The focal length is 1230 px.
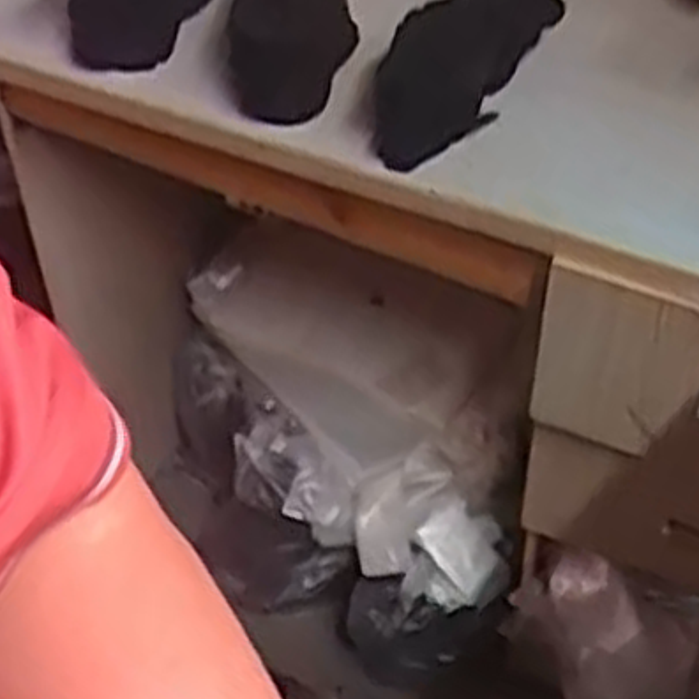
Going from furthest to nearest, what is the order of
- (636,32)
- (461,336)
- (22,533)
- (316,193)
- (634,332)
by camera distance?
(461,336) > (636,32) > (316,193) > (634,332) > (22,533)

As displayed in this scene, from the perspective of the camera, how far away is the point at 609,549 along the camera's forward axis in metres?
1.20

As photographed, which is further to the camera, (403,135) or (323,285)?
(323,285)

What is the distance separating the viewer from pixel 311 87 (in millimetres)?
1113

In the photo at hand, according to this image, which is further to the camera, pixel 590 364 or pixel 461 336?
pixel 461 336

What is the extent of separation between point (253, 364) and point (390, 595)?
1.222 feet

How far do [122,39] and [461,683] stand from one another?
791mm

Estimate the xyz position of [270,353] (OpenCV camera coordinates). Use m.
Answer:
(-0.099, 0.007, 1.592)

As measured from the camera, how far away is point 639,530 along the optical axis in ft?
3.73

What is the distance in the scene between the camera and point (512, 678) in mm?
1403

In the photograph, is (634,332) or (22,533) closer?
(22,533)

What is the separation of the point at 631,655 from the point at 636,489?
0.25 m

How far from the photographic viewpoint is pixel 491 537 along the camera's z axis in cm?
139.7

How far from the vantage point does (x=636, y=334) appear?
39.28 inches

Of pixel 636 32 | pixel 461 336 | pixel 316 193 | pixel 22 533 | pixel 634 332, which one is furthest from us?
pixel 461 336

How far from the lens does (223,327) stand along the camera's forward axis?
1621mm

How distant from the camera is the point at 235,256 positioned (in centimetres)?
163.4

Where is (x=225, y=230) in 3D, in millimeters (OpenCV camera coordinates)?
(-158, -151, 1628)

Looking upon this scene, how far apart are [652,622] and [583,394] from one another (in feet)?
1.21

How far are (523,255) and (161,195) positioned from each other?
2.453 ft

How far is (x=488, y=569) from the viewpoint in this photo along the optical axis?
1.38 m

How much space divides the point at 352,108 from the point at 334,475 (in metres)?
0.48

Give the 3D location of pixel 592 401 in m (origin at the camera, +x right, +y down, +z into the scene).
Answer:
(0.214, 0.045, 1.068)
